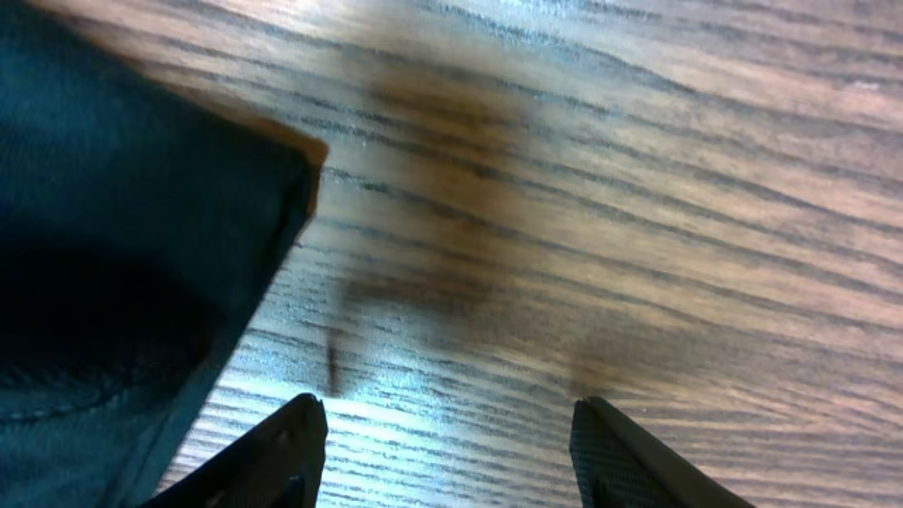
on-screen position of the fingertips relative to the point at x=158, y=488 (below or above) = above
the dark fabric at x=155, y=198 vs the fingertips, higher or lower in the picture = higher
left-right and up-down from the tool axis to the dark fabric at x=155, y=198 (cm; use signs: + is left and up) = [+5.5, +4.4]
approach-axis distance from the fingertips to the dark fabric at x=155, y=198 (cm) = 1.1
